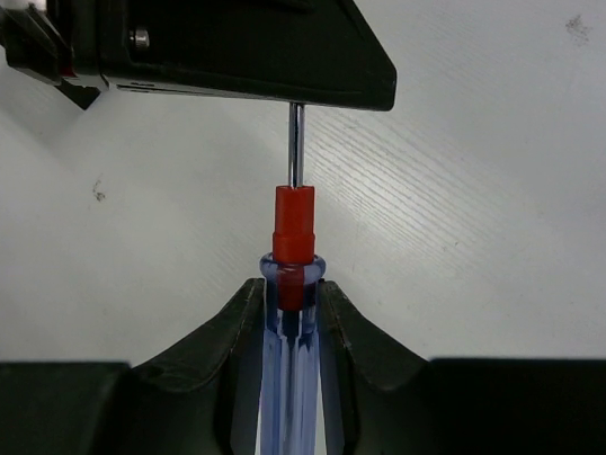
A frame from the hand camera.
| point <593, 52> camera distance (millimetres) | 294 |
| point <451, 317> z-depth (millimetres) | 266 |
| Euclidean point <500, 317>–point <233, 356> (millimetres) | 222 |
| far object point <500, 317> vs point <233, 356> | point <500, 317> |
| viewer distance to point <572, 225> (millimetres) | 268 |
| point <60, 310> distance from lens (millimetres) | 310 |
